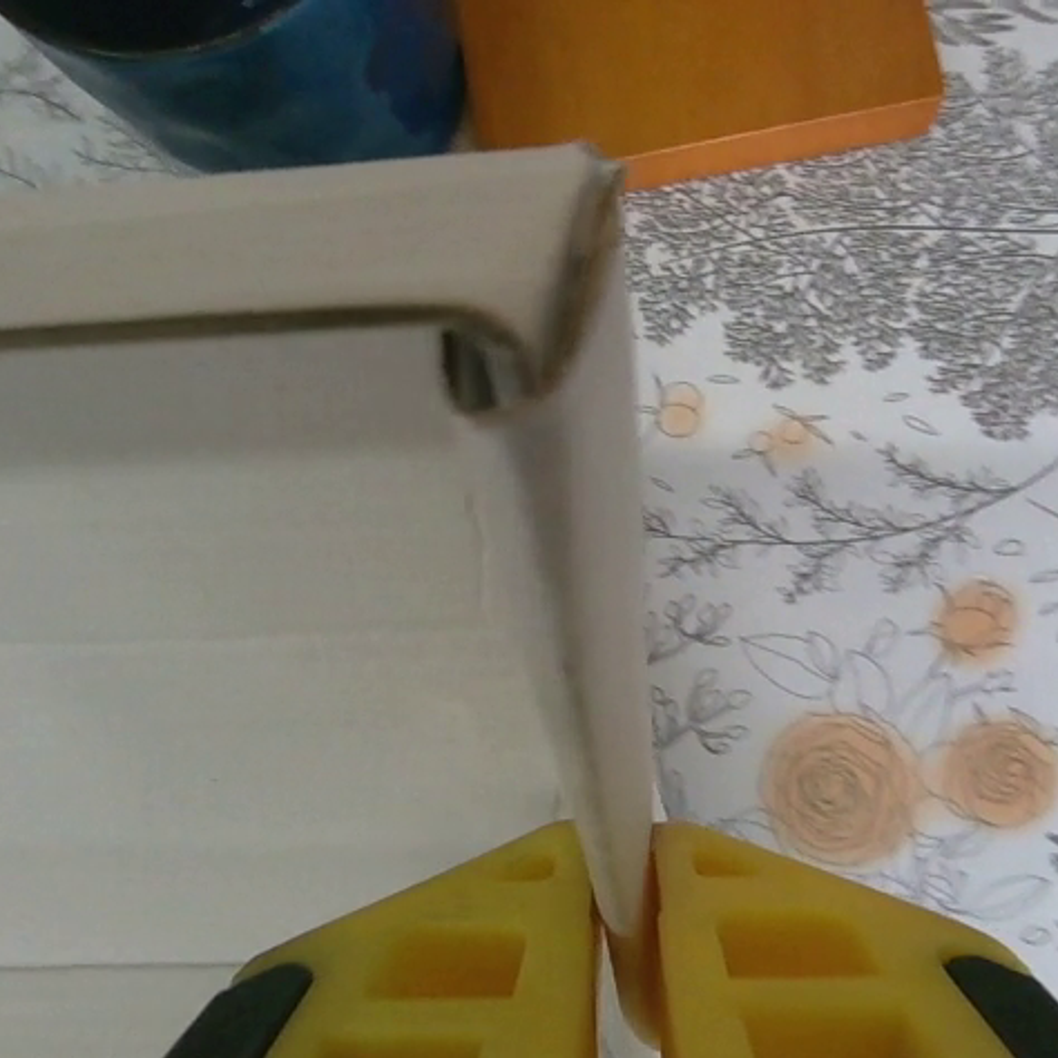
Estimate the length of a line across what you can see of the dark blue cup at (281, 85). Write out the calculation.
Physical size ~ 9.1 cm
Edge pixels: (79, 85), (463, 85)
Size in pixels = 463 - 79 = 384 px
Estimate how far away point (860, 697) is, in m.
0.223
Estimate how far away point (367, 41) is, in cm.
18.0
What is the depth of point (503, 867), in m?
0.080
